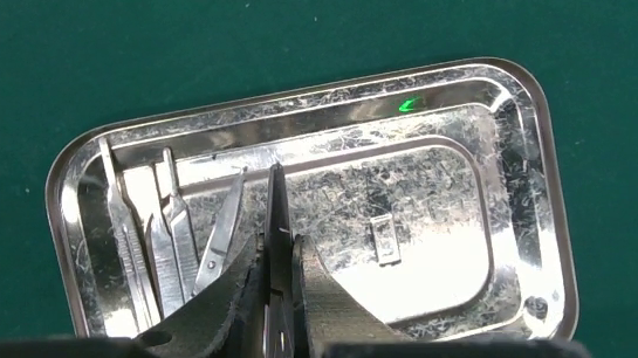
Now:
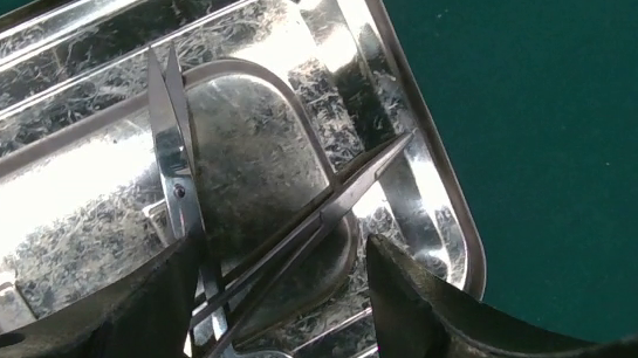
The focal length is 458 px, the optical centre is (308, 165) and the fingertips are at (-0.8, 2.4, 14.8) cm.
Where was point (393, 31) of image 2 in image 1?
[550, 145]
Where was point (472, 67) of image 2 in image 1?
[593, 181]
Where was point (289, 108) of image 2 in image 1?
[473, 177]
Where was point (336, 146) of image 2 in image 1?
[494, 210]
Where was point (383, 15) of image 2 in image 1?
[547, 134]
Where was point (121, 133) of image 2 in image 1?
[368, 165]
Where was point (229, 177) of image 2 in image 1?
[425, 211]
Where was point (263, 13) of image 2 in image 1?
[472, 115]
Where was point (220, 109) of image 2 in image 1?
[432, 166]
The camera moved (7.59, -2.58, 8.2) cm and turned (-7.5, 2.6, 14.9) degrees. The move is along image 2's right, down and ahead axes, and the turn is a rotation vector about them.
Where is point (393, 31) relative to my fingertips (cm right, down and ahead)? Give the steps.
In image 1: (550, 145)
Lens distortion: small
Corrected for the turn = (550, 145) rotated by (7.5, -2.6, -14.9) degrees = (508, 27)
Parallax in x = 508 - 393 = 115 px
Pixels from centre = 508 - 308 = 200 px
Depth = (focal length × move right - pixels from centre × move ahead) / parallax = (458 × 7.59 - 200 × 8.2) / 115 = (3476.22 - 1640) / 115 = 1836.22 / 115 = 16.0 cm
Right of the camera = (x - centre x) × depth / focal length = (393 - 308) × 16.0 / 458 = 3.0 cm
Down from the camera = (y - centre y) × depth / focal length = (31 - 165) × 16.0 / 458 = -4.7 cm
Offset = (right, down, depth) - fingertips = (3.0, -4.7, 16.0) - (-0.8, 2.4, 14.8) = (3.8, -7.1, 1.2) cm
Is that point where the fingertips would close? no
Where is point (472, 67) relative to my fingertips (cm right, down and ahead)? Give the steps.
In image 1: (593, 181)
Lens distortion: small
Corrected for the turn = (593, 181) rotated by (7.5, -2.6, -14.9) degrees = (556, 51)
Parallax in x = 556 - 472 = 84 px
Pixels from centre = 556 - 308 = 248 px
Depth = (focal length × move right - pixels from centre × move ahead) / parallax = (458 × 7.59 - 248 × 8.2) / 84 = (3476.22 - 2033.6) / 84 = 1442.62 / 84 = 17.2 cm
Right of the camera = (x - centre x) × depth / focal length = (472 - 308) × 17.2 / 458 = 6.2 cm
Down from the camera = (y - centre y) × depth / focal length = (67 - 165) × 17.2 / 458 = -3.7 cm
Offset = (right, down, depth) - fingertips = (6.2, -3.7, 17.2) - (-0.8, 2.4, 14.8) = (7.0, -6.1, 2.4) cm
Is that point where the fingertips would close? no
